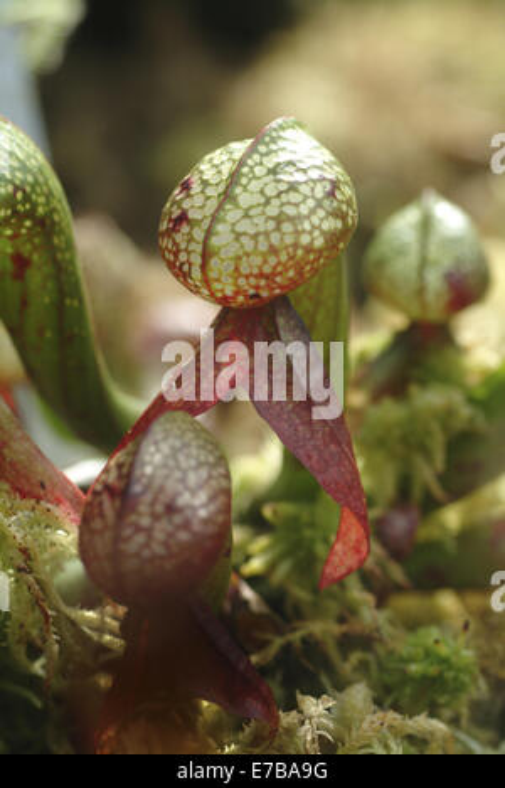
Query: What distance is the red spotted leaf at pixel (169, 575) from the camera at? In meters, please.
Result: 0.235 meters
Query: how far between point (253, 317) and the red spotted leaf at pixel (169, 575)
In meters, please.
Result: 0.060 meters
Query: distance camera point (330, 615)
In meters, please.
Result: 0.316 meters
